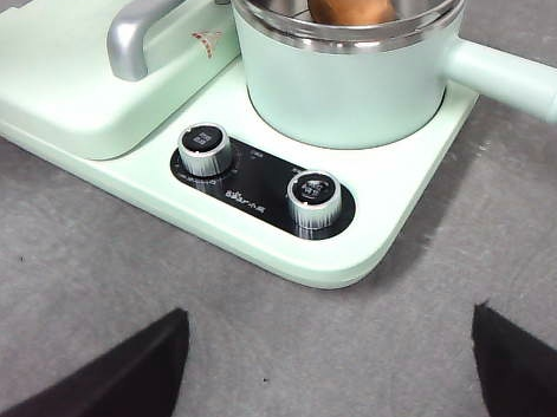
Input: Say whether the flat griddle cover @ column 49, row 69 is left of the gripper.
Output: Yes
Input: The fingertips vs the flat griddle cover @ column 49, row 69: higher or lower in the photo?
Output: Lower
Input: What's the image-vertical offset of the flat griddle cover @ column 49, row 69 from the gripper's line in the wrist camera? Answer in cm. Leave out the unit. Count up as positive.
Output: +2.0
